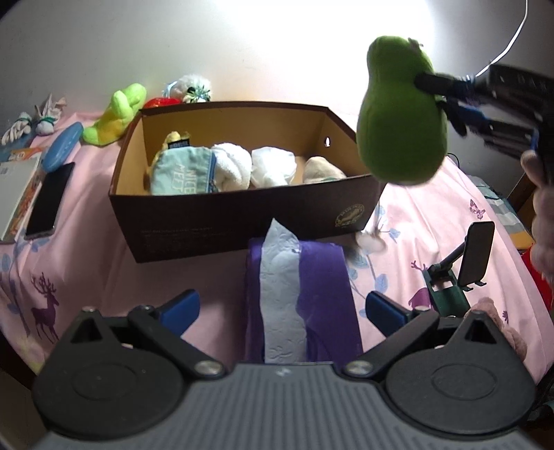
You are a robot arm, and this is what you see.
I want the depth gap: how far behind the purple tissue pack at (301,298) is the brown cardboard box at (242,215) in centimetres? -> 4 centimetres
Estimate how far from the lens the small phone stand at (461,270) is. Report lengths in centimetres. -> 27 centimetres
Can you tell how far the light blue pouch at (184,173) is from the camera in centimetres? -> 29 centimetres
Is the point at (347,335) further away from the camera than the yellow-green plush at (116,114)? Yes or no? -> no
